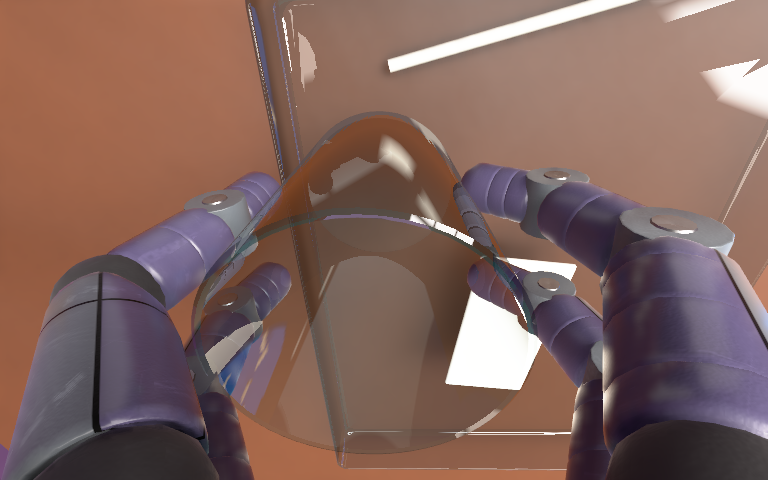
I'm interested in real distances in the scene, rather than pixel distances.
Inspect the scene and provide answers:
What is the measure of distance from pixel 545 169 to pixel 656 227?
4.8 centimetres

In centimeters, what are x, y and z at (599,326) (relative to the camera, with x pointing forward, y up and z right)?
(11.3, -2.8, 7.1)

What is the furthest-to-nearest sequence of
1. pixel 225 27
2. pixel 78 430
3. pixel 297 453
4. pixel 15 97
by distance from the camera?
pixel 297 453
pixel 15 97
pixel 225 27
pixel 78 430

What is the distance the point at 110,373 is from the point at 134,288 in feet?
0.093

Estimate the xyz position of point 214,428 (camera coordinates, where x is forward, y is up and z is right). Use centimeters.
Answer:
(9.2, -5.0, -4.5)

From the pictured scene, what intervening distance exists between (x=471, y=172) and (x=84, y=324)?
119 millimetres

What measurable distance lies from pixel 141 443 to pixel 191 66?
25.6 cm

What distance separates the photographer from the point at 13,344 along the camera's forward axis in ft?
1.223

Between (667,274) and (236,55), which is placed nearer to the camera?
(667,274)

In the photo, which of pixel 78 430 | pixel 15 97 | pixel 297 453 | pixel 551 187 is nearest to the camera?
pixel 78 430

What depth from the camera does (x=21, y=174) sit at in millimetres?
273

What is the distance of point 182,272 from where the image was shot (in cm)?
9.3

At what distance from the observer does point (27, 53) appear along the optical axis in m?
0.229

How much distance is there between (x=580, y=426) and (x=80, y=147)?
35.0 centimetres

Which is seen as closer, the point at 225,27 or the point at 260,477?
the point at 225,27

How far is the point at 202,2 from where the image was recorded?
0.213 m

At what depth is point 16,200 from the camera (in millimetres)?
285

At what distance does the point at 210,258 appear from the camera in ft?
0.335

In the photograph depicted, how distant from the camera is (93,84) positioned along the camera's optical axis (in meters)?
0.238

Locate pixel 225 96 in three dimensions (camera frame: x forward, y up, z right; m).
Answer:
(0.240, 0.100, -0.111)

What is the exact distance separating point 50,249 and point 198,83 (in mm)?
220

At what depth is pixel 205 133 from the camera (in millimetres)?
253

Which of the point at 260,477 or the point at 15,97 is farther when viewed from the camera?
the point at 260,477
